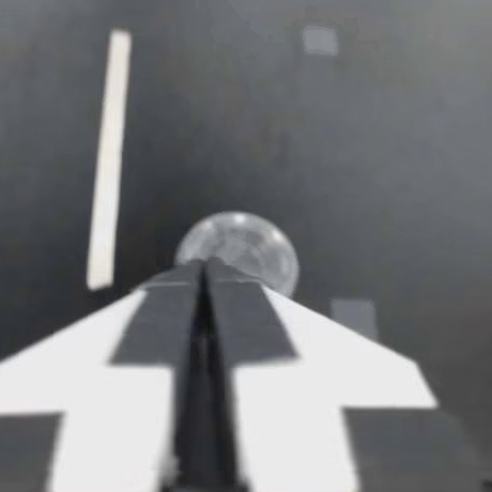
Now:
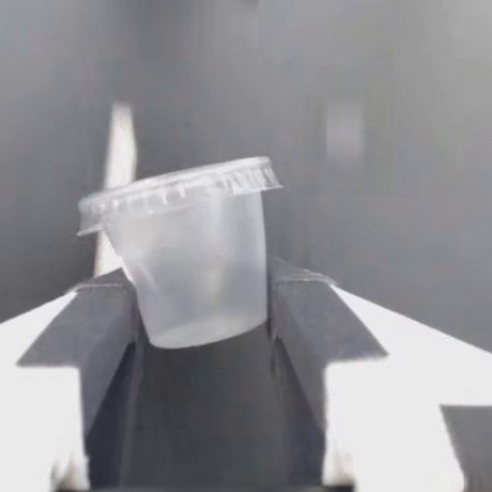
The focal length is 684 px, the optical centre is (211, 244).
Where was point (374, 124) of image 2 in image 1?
[347, 31]
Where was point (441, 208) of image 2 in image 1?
[404, 105]
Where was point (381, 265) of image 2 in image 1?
[349, 154]
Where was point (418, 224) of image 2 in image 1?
[383, 119]
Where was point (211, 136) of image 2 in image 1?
[198, 41]
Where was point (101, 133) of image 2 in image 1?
[99, 37]
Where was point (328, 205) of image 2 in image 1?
[304, 102]
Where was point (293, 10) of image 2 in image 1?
out of view
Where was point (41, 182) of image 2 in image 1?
[47, 81]
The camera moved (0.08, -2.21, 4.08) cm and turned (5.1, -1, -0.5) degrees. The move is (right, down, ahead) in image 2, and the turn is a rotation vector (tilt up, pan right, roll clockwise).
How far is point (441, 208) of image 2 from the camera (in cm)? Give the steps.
Same point in image 1: (404, 105)
Lens distortion: small
Without the rotation = (404, 105) rotated by (-5.1, 1, 0.5) degrees = (415, 169)
Shift in y = 169 − 208 = -39 px
Pixels from centre = 169 − 244 = -75 px
Depth = (focal length × move down − pixels from centre × move ahead) / shift = (684 × (-2.21) − (-75) × 4.08) / (-39) = (-1511.64 − (-306)) / (-39) = -1205.64 / (-39) = 30.9 cm
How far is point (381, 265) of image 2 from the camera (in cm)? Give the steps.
Same point in image 1: (349, 154)
Lens distortion: small
Without the rotation = (349, 154) rotated by (-5.1, 1, 0.5) degrees = (361, 216)
Shift in y = 216 − 265 = -49 px
Pixels from centre = 216 − 244 = -28 px
Depth = (focal length × move down − pixels from centre × move ahead) / shift = (684 × (-2.21) − (-28) × 4.08) / (-49) = (-1511.64 − (-114.24)) / (-49) = -1397.4 / (-49) = 28.5 cm
